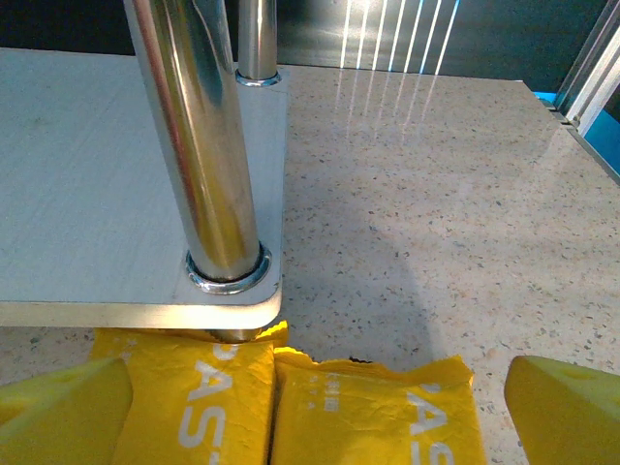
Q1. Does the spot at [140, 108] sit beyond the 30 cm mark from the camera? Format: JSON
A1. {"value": false}

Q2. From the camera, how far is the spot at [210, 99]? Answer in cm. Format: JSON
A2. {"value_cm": 9.7}

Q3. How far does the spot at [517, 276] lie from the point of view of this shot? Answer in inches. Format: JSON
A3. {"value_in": 9.1}

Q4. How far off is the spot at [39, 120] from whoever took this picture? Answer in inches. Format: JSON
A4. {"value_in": 7.9}

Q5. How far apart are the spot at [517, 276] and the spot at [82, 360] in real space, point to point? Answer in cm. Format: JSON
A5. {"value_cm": 24.2}

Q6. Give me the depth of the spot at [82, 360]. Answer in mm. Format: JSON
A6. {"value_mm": 176}

